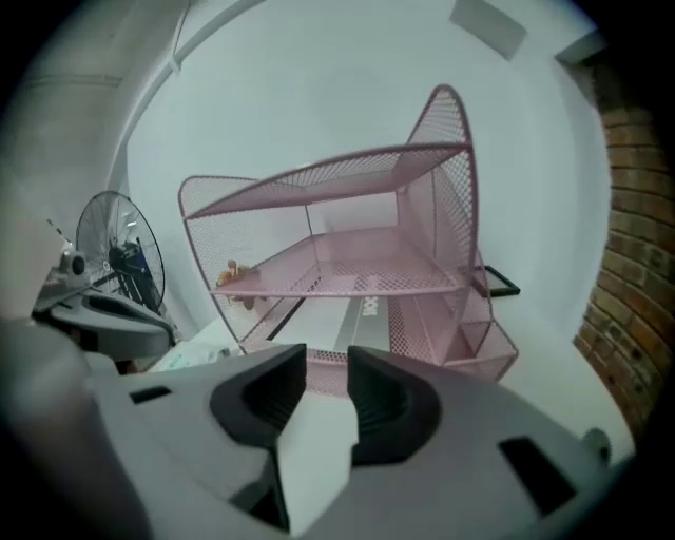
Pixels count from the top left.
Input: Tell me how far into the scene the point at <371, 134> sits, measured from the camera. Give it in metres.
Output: 0.325
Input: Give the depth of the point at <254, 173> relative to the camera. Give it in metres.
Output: 0.433
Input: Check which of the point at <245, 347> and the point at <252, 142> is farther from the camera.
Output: point at <252, 142>
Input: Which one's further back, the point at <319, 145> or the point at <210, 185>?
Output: point at <319, 145>
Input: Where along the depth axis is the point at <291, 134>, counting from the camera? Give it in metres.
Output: 0.364
